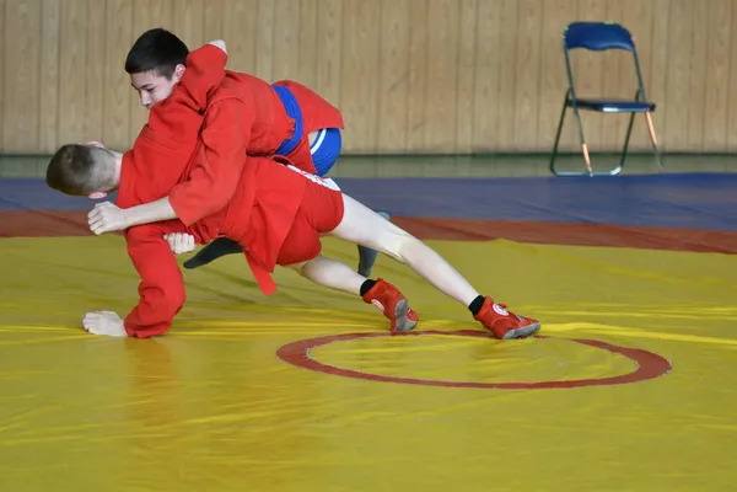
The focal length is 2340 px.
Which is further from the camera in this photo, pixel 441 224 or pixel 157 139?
pixel 441 224

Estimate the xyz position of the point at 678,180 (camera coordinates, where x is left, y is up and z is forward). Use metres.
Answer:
(-1.83, 0.39, 13.80)

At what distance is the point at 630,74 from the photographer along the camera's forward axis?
16.9 metres

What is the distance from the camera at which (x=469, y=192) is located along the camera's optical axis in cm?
1240

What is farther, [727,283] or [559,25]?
[559,25]

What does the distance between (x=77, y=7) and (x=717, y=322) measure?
9.17 metres

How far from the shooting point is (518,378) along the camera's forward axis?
16.9 feet

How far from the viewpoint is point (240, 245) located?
21.1ft

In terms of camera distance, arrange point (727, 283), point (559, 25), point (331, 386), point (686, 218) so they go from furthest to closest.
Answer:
point (559, 25)
point (686, 218)
point (727, 283)
point (331, 386)

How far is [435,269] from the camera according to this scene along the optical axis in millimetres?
6103

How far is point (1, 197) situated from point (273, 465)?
743 centimetres

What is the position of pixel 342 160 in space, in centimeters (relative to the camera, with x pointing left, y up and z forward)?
(18, 58, 1581)

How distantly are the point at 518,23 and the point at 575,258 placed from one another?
8.43m

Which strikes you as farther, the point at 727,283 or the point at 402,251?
the point at 727,283

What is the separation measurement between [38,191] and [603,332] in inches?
239

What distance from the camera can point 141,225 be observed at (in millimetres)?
5913

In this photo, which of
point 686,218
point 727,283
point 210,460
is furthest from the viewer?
point 686,218

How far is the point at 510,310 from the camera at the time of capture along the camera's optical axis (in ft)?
21.8

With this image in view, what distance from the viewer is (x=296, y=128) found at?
645cm

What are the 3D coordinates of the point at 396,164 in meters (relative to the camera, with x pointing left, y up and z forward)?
(-0.18, 0.54, 15.54)

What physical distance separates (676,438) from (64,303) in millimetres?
2765

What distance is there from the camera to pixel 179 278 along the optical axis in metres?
5.90

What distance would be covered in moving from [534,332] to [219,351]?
2.84ft
